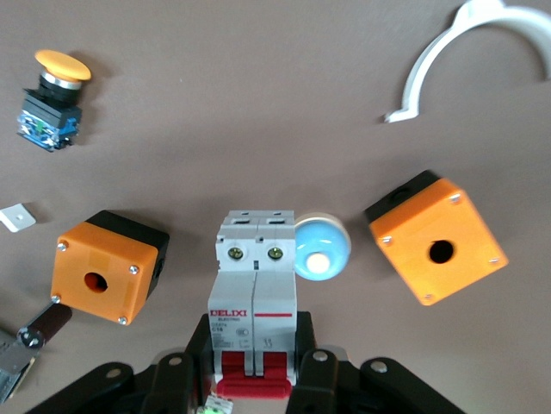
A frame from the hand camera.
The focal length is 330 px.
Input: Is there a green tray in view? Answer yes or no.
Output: No
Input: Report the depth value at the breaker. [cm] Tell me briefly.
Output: Relative to the camera, the breaker sits at a depth of 14.4cm.
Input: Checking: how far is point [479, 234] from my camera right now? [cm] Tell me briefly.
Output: The camera is separated from point [479, 234] by 25.2cm.
